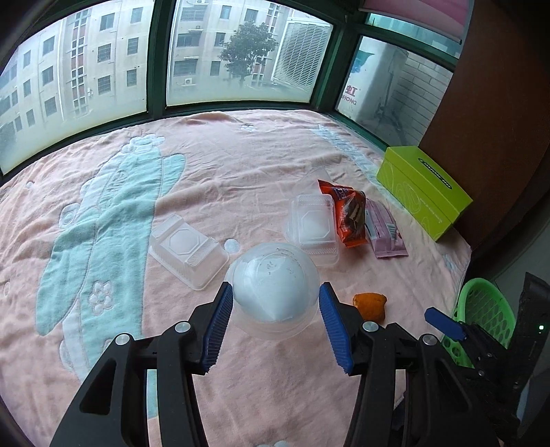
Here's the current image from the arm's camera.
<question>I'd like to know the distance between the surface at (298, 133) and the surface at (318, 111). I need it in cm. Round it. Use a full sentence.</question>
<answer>The segment joining the surface at (298, 133) and the surface at (318, 111) has a length of 34 cm.</answer>
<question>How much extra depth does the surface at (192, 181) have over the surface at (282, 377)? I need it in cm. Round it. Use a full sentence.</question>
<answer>The surface at (192, 181) is farther from the camera than the surface at (282, 377) by 15 cm.</answer>
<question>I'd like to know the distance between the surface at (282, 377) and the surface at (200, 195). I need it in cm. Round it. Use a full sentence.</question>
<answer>A straight line from the surface at (282, 377) to the surface at (200, 195) would be 25 cm long.</answer>
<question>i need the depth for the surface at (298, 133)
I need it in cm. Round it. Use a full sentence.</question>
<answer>From the lens, the surface at (298, 133) is about 52 cm away.</answer>
